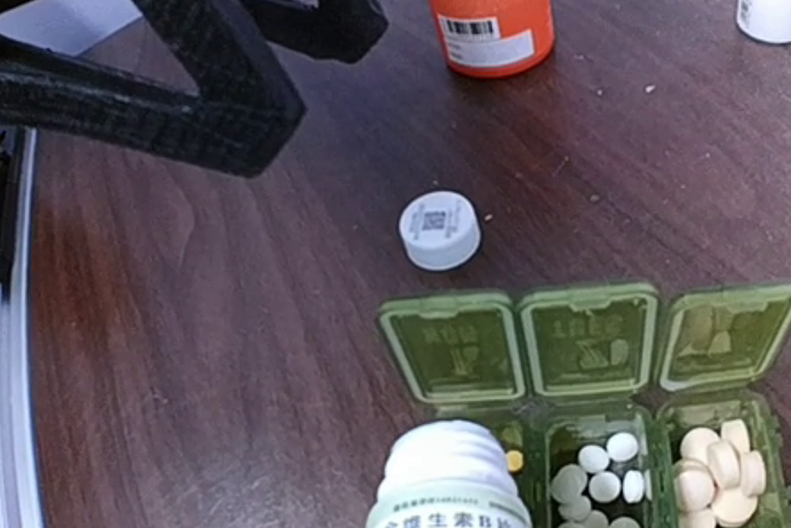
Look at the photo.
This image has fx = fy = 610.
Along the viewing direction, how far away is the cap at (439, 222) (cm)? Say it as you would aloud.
Twenty centimetres.

